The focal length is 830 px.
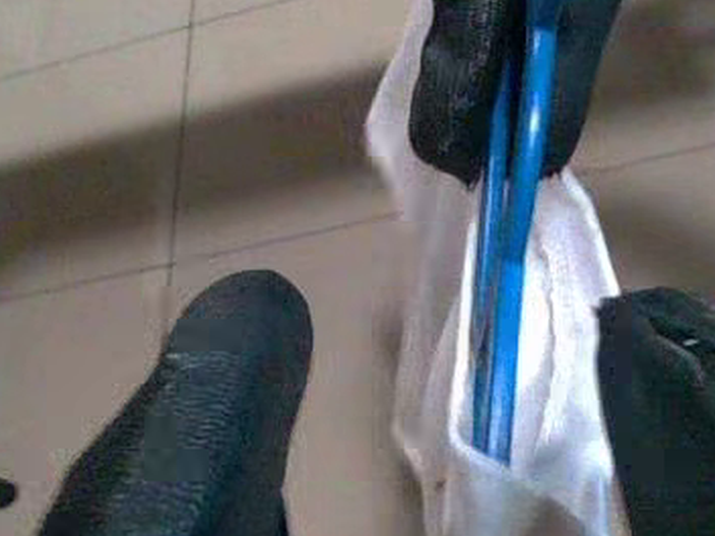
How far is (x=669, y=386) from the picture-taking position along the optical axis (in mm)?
78

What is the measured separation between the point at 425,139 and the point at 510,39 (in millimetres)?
21

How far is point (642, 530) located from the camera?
0.086 m

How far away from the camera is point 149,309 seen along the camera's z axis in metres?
1.132

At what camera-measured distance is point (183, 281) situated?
1148 millimetres

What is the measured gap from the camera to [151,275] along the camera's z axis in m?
1.164

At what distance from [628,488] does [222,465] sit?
48 mm

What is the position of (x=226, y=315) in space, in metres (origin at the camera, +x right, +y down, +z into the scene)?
(-0.014, 0.005, 0.087)

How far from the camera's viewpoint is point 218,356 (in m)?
0.077

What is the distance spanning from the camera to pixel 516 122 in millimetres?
128

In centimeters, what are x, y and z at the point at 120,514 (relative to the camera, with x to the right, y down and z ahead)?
(-1.7, 1.8, 6.0)

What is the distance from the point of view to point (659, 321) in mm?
86

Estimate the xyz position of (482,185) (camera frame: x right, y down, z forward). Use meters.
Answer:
(0.020, -0.013, 0.133)

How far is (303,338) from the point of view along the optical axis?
96mm

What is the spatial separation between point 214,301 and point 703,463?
5.3cm
